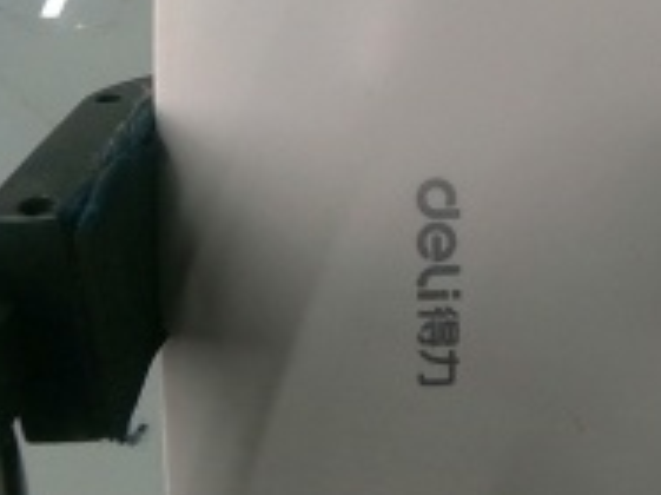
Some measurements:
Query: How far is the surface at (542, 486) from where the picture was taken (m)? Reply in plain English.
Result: The surface at (542, 486) sits 0.092 metres from the camera.
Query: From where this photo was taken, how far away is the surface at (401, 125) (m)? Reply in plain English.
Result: The surface at (401, 125) appears at a camera distance of 0.088 metres.
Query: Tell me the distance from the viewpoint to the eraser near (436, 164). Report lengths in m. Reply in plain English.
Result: The camera sees the eraser near (436, 164) at a depth of 0.088 metres.
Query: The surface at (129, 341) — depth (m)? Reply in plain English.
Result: Measured from the camera, the surface at (129, 341) is 0.085 metres away.
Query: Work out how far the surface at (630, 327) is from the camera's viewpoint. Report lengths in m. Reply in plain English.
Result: In camera coordinates, the surface at (630, 327) has a depth of 0.089 metres.
